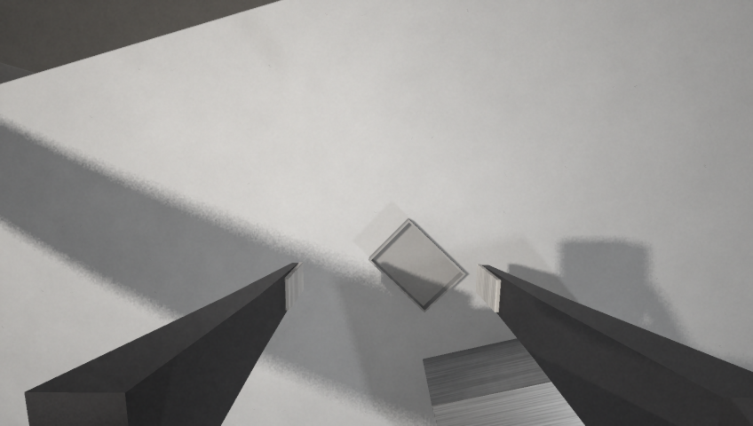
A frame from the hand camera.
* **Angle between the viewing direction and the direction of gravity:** 8°
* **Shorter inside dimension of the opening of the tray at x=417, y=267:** 5.0 centimeters
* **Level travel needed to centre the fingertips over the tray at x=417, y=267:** 3.5 centimeters
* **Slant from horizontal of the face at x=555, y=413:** 0°
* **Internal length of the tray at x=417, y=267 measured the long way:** 7.0 centimeters
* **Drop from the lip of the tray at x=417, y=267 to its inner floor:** 0.9 centimeters
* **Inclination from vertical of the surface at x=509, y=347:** 0°
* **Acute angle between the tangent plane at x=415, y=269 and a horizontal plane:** 0°
